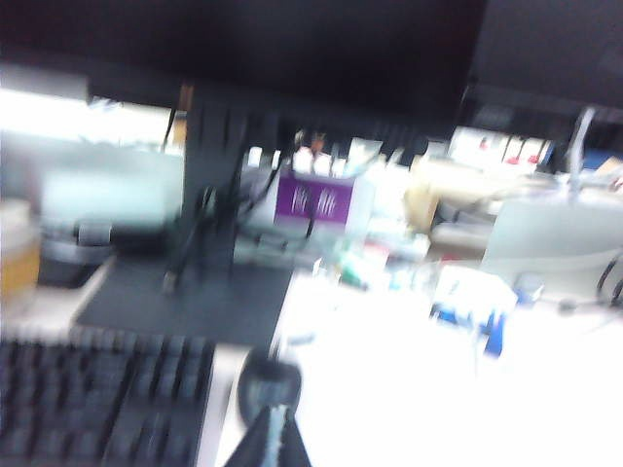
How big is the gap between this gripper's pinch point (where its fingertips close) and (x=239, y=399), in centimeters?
33.3

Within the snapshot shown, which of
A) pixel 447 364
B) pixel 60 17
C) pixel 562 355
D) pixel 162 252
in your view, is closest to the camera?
pixel 60 17

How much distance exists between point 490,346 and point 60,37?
1.936ft

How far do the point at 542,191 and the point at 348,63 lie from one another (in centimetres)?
48.9

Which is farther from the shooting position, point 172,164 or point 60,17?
point 172,164

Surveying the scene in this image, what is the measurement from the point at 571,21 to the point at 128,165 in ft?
2.440

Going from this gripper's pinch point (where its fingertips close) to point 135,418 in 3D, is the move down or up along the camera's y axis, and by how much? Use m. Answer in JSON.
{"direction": "down", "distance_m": 0.111}

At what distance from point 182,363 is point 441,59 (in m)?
0.372

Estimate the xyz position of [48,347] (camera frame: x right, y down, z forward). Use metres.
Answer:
(-0.246, 0.102, 0.402)

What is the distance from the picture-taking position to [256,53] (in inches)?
16.92

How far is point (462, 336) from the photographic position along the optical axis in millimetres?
563

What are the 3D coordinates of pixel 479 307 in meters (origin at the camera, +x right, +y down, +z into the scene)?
(0.223, 0.102, 0.619)

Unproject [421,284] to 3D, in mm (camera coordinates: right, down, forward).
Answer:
(161, 78, 695)

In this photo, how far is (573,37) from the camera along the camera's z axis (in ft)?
2.422

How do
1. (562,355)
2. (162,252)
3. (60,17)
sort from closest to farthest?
(60,17), (562,355), (162,252)

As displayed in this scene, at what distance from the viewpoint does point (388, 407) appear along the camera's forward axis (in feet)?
1.482

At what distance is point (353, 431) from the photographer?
0.417 meters

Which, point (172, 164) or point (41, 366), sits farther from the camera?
point (172, 164)

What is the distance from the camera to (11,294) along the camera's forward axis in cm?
46.7

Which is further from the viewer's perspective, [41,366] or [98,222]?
[98,222]

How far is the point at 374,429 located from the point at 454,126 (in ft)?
0.995

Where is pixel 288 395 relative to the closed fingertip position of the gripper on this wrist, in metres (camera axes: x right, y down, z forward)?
(-0.020, 0.111, 0.314)

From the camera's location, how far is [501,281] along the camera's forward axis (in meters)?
0.739

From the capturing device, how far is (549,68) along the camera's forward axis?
2.492 feet

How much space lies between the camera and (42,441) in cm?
32.7

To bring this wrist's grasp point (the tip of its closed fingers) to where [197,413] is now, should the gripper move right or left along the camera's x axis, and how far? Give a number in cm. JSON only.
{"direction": "left", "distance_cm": 9.4}

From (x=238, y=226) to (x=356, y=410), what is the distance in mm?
293
